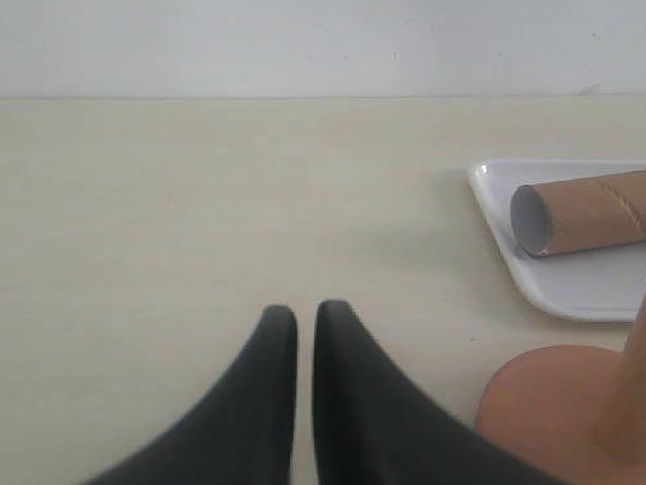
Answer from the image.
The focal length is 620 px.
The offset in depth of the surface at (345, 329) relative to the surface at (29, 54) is -54.3 centimeters.
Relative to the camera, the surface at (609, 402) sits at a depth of 29.2 centimeters.
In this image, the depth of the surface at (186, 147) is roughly 58.8 centimeters.
